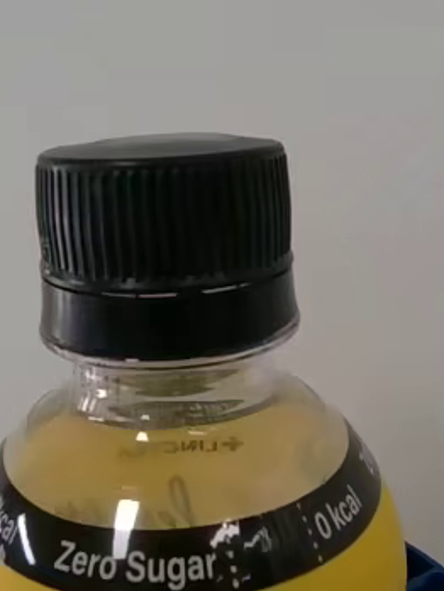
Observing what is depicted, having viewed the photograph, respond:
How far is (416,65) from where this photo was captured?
26.0cm

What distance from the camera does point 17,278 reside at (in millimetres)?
322

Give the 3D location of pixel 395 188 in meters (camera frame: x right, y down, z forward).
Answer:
(0.069, -0.042, 0.271)

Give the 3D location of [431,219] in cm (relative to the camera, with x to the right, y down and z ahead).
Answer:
(8.3, -3.0, 27.0)

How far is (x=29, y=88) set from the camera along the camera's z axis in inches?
11.84

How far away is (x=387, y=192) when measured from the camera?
10.70 inches

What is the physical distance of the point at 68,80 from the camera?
0.296 meters

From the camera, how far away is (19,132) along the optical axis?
0.306 metres

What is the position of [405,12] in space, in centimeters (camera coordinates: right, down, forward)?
(6.9, -10.7, 25.8)

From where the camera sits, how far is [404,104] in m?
0.264

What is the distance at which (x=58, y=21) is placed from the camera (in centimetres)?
29.2

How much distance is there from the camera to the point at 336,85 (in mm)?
269

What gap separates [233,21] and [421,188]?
102mm

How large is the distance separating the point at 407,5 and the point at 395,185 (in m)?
0.067
